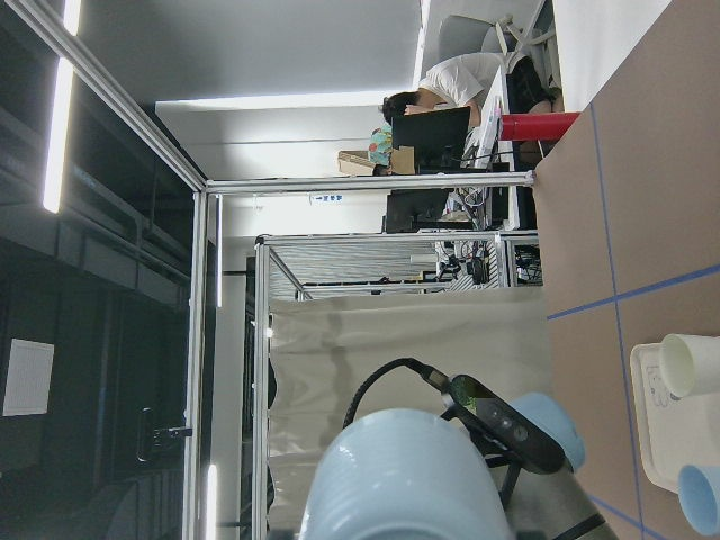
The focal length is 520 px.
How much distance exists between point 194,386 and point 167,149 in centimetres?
59.2

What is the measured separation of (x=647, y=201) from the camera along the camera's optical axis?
2.776ft

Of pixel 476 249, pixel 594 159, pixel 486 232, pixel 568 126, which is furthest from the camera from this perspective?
pixel 476 249

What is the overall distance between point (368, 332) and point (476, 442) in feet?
5.073

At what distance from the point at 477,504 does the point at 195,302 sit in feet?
3.936

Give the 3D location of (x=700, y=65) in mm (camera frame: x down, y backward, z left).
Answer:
(-273, -698, -457)

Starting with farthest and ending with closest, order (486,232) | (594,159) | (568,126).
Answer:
(486,232) > (568,126) > (594,159)

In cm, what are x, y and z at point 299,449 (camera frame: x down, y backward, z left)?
(65.0, -186.6, 22.1)

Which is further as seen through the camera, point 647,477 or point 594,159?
point 594,159

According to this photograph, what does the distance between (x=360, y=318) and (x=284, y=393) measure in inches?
15.52

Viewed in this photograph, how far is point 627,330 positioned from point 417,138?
57.77 inches

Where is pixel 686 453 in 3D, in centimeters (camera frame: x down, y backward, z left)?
(27.0, -75.3, -47.3)

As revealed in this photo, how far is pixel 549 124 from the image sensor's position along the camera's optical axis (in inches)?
50.10

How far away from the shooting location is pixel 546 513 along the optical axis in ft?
1.140

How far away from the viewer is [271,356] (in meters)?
1.948

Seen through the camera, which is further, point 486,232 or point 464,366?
point 486,232

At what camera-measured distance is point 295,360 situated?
76.51 inches

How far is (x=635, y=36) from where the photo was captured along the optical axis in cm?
106.4

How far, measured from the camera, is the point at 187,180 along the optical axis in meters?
1.332

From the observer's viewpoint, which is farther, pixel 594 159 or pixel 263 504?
pixel 263 504

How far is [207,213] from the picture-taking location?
144.6 centimetres

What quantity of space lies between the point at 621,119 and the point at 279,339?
1.390m

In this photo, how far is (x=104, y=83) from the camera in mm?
880
